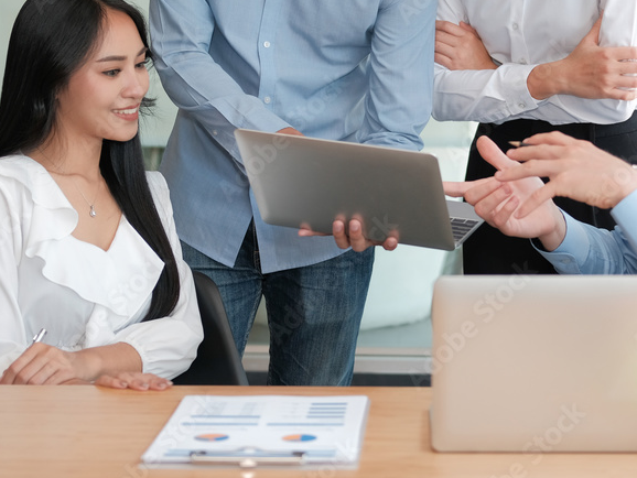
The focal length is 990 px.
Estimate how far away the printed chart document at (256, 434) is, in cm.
131.4
